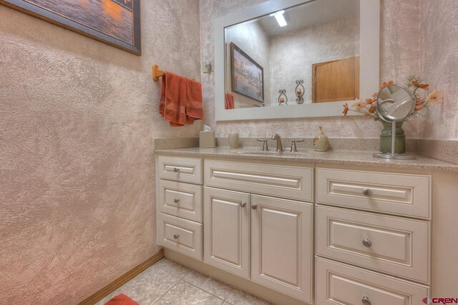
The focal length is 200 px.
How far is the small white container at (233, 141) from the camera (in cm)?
161.4
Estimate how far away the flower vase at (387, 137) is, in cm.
100.1
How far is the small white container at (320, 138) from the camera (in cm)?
130.0
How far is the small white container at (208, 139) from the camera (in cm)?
170.5
